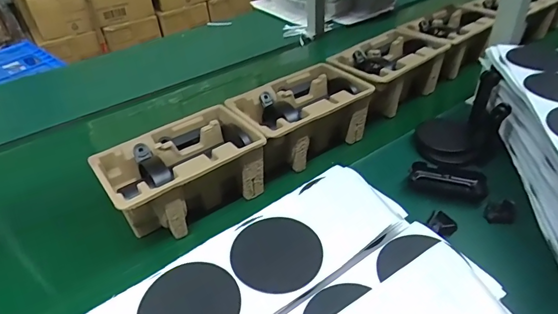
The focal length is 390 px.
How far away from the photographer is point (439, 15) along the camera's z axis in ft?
3.117

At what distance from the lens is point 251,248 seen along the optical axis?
407 millimetres

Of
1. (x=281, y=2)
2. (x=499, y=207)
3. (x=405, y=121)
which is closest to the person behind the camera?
(x=499, y=207)

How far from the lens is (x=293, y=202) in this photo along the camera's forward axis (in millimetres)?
462

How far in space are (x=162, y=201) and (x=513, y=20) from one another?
2.256ft

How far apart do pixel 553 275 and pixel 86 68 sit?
1.278m

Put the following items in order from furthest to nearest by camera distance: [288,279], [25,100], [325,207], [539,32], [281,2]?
[281,2] → [25,100] → [539,32] → [325,207] → [288,279]

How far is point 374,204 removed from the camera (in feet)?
1.487

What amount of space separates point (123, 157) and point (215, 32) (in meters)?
0.810

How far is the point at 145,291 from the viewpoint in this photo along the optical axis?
378 mm

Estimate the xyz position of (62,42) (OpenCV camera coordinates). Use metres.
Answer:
(-0.946, -0.502, 1.693)

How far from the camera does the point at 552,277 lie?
48.1 cm

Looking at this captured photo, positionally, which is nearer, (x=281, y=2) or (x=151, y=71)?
(x=151, y=71)

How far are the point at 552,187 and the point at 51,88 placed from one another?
50.14 inches

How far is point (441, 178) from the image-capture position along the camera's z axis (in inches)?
24.01

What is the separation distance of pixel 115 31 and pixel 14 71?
546mm

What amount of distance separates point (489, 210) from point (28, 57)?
1.565 metres

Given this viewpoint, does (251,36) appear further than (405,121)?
Yes

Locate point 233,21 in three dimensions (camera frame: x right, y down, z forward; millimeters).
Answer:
(-154, -463, 1320)

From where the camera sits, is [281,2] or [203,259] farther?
[281,2]

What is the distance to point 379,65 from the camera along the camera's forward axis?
765 mm

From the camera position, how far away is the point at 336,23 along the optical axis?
1.241 m

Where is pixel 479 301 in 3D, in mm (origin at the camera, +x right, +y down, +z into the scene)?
(200, 145, 387)
